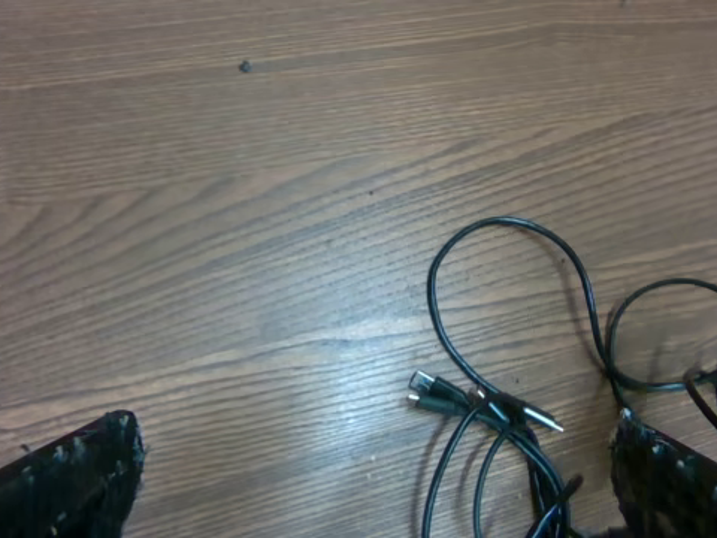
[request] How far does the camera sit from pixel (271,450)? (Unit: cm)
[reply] 29.3 cm
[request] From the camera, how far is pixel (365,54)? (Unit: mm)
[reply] 386 mm
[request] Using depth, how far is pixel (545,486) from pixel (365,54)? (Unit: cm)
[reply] 34.0 cm
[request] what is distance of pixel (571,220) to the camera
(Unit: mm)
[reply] 365 mm
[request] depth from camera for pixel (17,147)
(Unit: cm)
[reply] 33.0 cm
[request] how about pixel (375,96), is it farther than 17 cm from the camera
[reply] Yes
